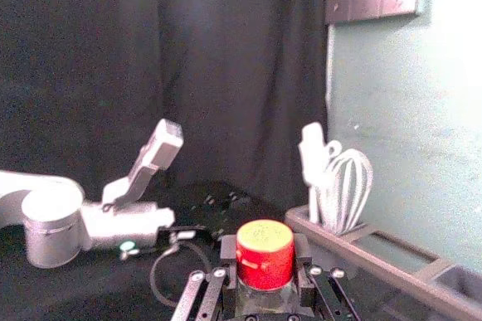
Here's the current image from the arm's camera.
Q: Is the red cap located at (265, 241)'s width under 6 centimeters?
[A] Yes
[B] No
A: A
